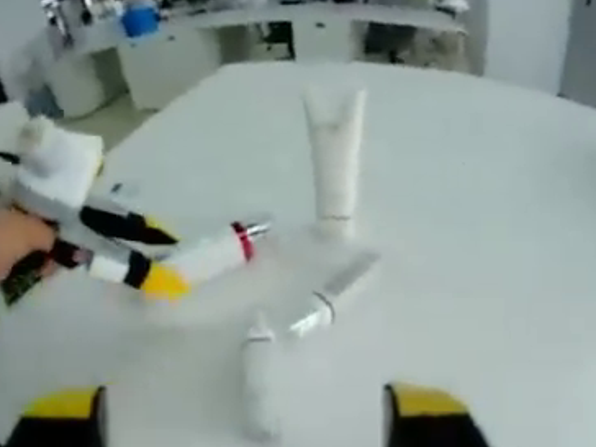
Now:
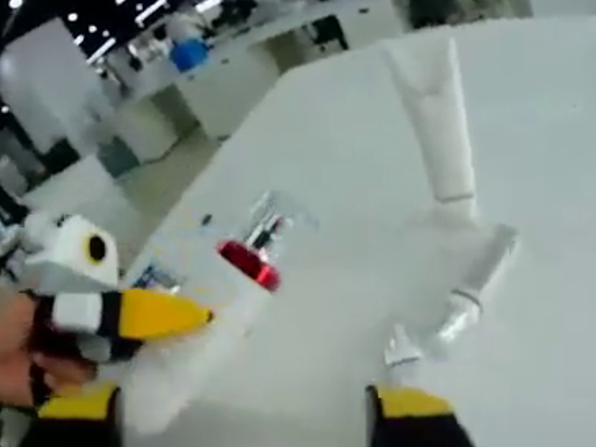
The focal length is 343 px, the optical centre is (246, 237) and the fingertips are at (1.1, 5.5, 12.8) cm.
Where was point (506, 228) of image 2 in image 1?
[370, 253]
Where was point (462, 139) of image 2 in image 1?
[350, 172]
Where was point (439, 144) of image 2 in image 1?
[328, 171]
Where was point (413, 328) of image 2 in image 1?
[272, 317]
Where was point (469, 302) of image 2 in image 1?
[324, 304]
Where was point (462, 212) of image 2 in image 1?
[338, 230]
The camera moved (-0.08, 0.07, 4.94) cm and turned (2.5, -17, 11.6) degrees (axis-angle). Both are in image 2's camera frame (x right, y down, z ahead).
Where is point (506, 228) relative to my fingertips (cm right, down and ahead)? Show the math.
Match in image 1: (370, 253)
Lens distortion: too large to triangulate
Depth by eye ≈ 22.2 cm
Right of the camera ≈ 21.4 cm
Down from the camera ≈ -0.7 cm
From the fingertips = (right, down, depth) - fingertips = (21.4, -0.7, 22.2) - (1.1, 5.5, 12.8) = (20.3, -6.2, 9.4) cm
Between the fingers? no
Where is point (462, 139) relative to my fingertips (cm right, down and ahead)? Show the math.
Match in image 1: (350, 172)
Lens distortion: too large to triangulate
Depth by eye ≈ 23.3 cm
Right of the camera ≈ 17.8 cm
Down from the camera ≈ -8.0 cm
From the fingertips = (right, down, depth) - fingertips = (17.8, -8.0, 23.3) - (1.1, 5.5, 12.8) = (16.7, -13.5, 10.5) cm
Between the fingers? no
